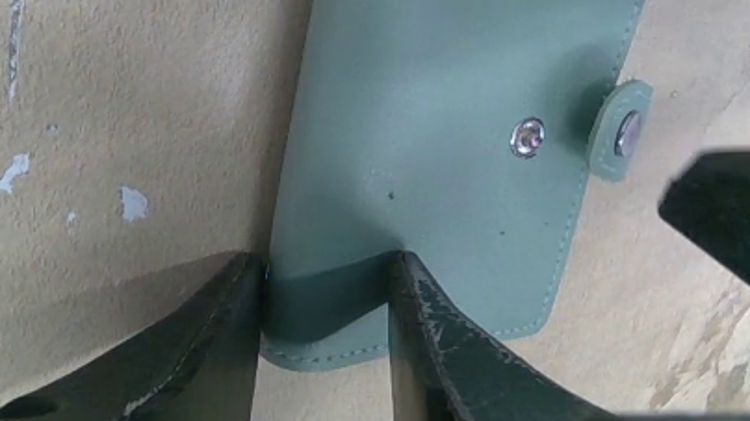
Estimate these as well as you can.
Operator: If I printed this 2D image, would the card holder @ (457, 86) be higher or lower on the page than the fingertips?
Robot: higher
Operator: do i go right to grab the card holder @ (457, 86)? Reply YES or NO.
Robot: YES
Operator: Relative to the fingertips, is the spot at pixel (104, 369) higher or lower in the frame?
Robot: lower
